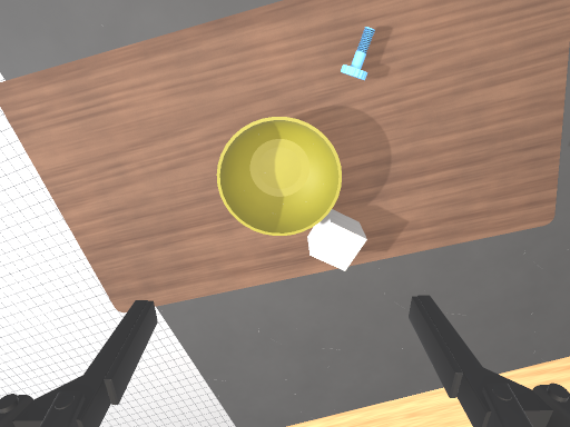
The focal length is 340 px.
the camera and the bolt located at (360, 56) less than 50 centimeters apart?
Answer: Yes.
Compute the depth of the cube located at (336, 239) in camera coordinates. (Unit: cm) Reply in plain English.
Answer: 34.4 centimeters or so.
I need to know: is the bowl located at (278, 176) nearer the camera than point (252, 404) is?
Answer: Yes.
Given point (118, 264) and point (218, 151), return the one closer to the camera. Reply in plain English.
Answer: Pretty sure it's point (218, 151).
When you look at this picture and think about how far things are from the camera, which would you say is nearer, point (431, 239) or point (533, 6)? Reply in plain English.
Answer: Point (533, 6), by the look of it.
